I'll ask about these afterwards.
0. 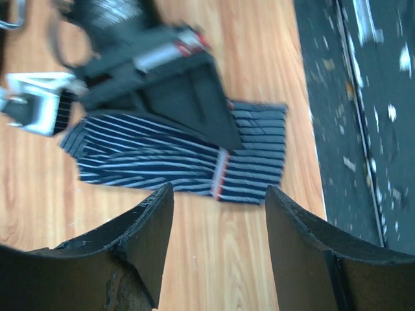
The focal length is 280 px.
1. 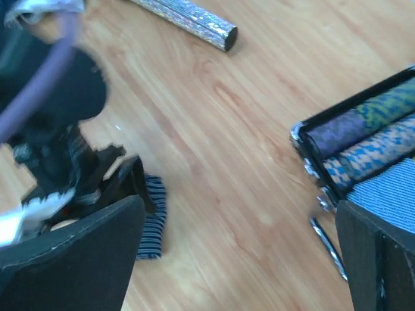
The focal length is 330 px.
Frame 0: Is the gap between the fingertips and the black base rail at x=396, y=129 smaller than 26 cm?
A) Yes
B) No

A

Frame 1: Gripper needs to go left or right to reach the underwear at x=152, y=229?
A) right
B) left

B

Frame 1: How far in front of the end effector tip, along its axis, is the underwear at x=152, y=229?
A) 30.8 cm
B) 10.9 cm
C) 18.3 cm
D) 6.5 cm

B

